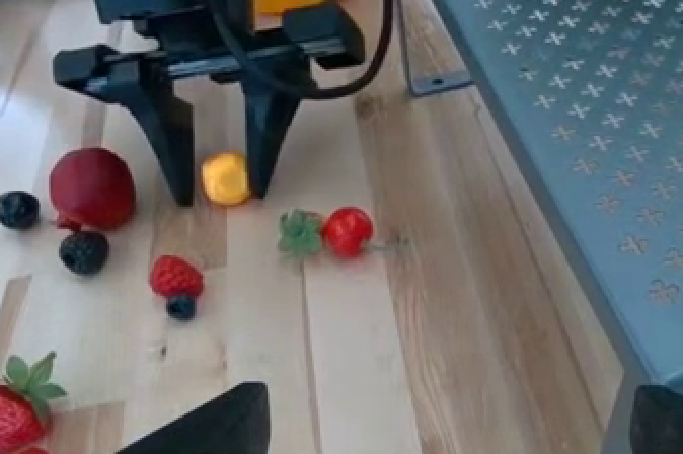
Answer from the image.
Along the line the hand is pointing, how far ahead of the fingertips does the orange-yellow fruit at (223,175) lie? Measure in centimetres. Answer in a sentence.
Counting only the direction the gripper points, the orange-yellow fruit at (223,175) is ahead of the jaw tips by 28.7 cm.

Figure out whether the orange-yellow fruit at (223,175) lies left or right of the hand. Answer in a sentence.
The orange-yellow fruit at (223,175) lies to the gripper's left.

